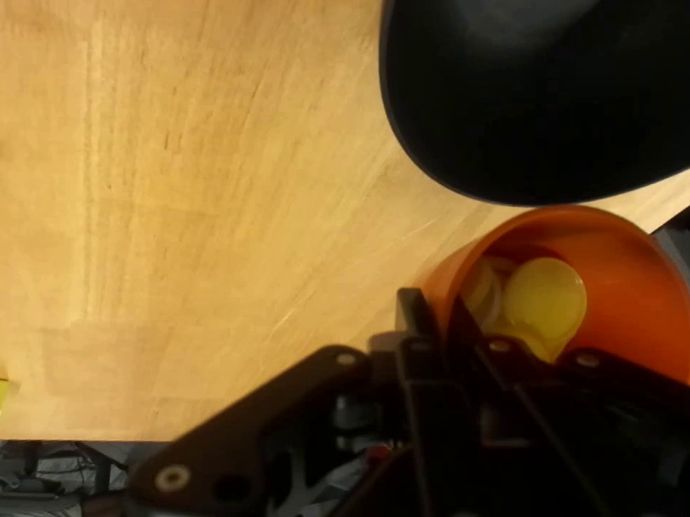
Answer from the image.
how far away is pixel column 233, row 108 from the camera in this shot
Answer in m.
It's about 0.259 m away.
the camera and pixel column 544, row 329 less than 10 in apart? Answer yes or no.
Yes
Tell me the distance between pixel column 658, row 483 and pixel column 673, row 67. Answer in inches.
It comes to 8.4 in.
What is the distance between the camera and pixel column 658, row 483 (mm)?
Its depth is about 77 mm.
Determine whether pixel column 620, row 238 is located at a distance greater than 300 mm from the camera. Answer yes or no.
No
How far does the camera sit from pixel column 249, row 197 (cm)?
31.1 cm or so.
